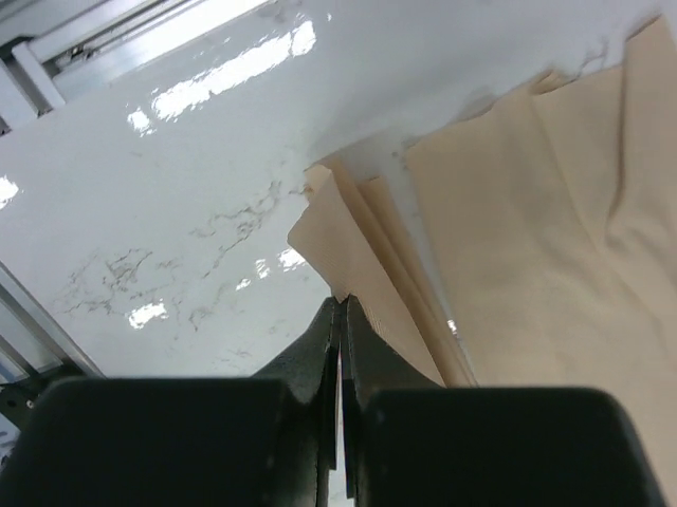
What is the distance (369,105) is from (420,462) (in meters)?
0.203

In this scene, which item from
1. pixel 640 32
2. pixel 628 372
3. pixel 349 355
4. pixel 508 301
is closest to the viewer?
pixel 349 355

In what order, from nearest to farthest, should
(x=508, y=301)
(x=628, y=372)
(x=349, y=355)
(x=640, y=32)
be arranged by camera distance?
(x=349, y=355)
(x=640, y=32)
(x=508, y=301)
(x=628, y=372)

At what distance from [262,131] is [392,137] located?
0.225 ft

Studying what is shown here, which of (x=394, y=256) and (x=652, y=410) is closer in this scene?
(x=394, y=256)

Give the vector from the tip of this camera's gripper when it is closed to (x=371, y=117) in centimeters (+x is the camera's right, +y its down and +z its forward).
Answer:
(1.6, -9.0, 6.5)

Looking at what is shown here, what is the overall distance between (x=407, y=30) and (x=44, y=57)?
0.191m

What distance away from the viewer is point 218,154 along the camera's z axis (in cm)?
22.3

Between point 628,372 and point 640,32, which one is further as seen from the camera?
point 628,372

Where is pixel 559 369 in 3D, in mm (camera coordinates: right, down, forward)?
(151, 80, 289)

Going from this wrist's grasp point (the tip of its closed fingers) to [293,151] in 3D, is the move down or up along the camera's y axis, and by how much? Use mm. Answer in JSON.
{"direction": "up", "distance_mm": 74}

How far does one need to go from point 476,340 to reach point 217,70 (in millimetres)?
226

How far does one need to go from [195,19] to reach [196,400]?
22.6 cm

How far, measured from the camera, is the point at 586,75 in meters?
0.204

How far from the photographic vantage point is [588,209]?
0.232 m

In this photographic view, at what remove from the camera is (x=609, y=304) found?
10.38 inches

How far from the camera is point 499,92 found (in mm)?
208

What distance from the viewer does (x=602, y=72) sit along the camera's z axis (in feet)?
0.663

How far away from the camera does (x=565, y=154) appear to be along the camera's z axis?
219mm

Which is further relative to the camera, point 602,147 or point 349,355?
point 602,147

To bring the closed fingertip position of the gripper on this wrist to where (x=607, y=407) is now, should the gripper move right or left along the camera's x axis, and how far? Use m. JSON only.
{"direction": "right", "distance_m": 0.023}

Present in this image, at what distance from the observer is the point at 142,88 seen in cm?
20.7

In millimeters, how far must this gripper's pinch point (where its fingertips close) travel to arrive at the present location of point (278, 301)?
125

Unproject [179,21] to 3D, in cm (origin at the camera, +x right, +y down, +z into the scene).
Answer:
(-8.4, -11.9, 20.8)

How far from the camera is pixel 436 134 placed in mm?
217

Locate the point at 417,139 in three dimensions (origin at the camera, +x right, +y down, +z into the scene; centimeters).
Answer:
(3.9, -6.1, 21.9)

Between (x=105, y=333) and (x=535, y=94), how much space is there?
0.983ft
